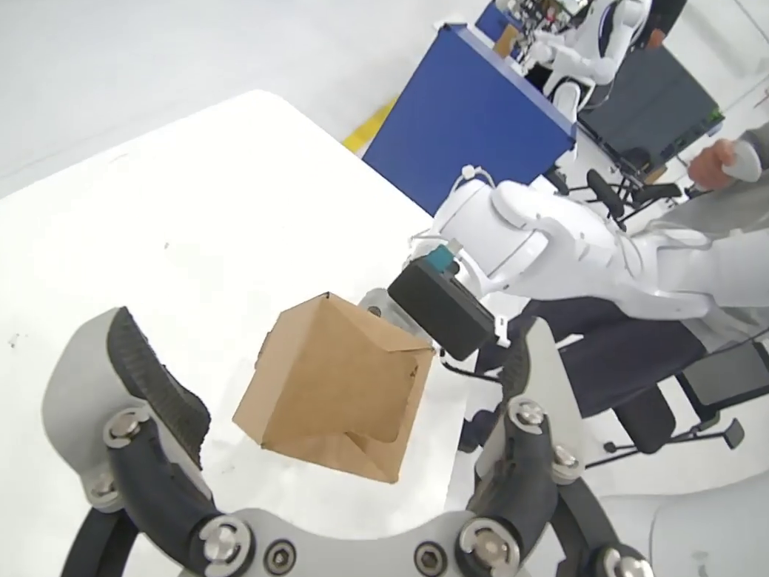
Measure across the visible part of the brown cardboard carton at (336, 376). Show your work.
True span ~ 8.4 cm
Opposite edges: (311, 462), (357, 306)
Apparent span = sqrt((357 - 311)**2 + (462 - 306)**2) = 163 px
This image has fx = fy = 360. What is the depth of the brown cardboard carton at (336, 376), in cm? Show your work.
Distance = focal length * true span / apparent span = 360 * 8.4 / 163 = 18.6 cm
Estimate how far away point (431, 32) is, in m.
3.857
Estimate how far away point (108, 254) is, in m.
0.376
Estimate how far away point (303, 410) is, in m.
0.178
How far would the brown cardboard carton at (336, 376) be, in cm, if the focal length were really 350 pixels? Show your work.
Distance = focal length * true span / apparent span = 350 * 8.4 / 163 = 18.0 cm
